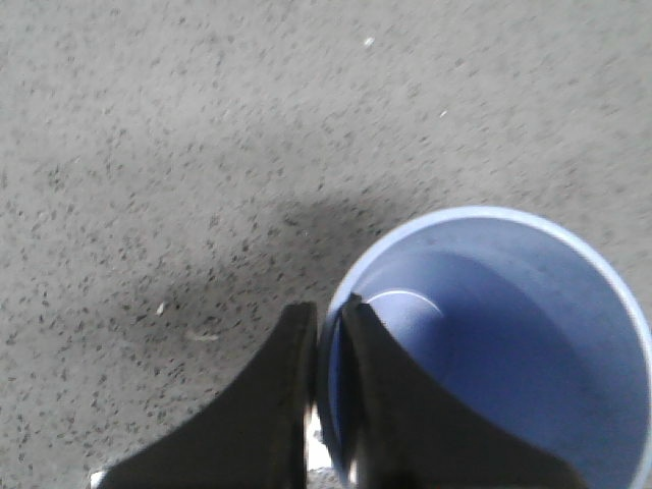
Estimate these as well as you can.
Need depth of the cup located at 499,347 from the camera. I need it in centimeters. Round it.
17 centimeters
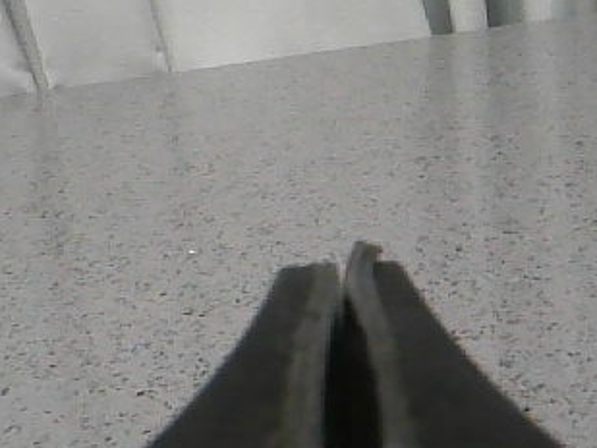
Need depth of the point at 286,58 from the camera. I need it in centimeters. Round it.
68 centimeters
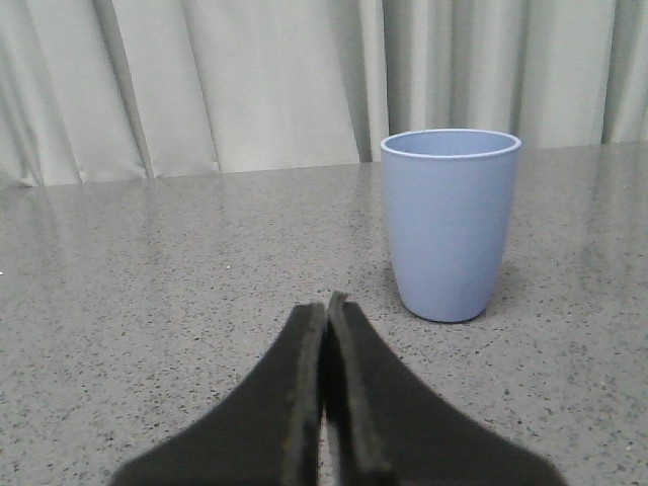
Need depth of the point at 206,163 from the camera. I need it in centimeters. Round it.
67 centimeters
